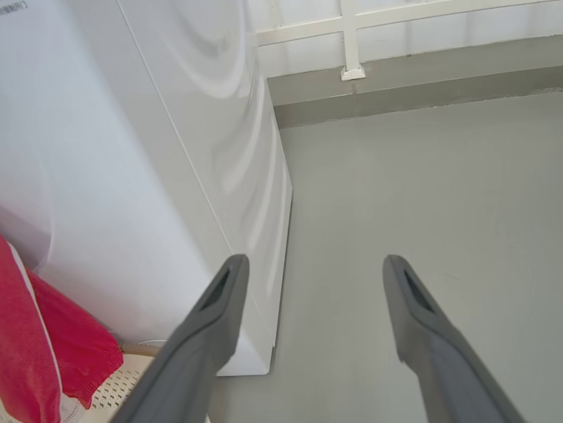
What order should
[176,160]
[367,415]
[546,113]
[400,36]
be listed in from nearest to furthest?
[176,160] < [367,415] < [546,113] < [400,36]

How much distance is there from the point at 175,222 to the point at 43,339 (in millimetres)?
170

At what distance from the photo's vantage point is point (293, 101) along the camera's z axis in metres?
1.064

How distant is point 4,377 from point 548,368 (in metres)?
0.593

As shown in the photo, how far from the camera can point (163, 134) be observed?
0.263 meters

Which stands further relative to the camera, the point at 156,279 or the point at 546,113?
the point at 546,113

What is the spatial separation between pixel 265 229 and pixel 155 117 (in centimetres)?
28.6

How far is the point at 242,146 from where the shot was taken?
452 millimetres

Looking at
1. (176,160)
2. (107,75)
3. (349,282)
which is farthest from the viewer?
(349,282)

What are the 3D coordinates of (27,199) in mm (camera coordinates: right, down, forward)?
(-212, -10, 294)

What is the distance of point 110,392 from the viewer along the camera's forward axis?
462 millimetres

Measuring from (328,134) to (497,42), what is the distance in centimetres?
68.7

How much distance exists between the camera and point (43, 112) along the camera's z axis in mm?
223

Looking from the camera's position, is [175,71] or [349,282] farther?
[349,282]

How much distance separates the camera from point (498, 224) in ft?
1.953

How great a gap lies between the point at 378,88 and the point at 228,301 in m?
1.037

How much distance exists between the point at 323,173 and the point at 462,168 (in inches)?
12.56

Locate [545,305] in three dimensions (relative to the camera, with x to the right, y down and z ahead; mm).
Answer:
(386, 136, 458)

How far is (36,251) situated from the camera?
0.333m

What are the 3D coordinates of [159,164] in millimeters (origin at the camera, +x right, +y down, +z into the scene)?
(-89, -33, 255)

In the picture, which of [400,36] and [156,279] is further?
[400,36]

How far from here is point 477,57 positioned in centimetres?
104.3

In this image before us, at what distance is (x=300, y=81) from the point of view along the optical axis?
1.161 metres
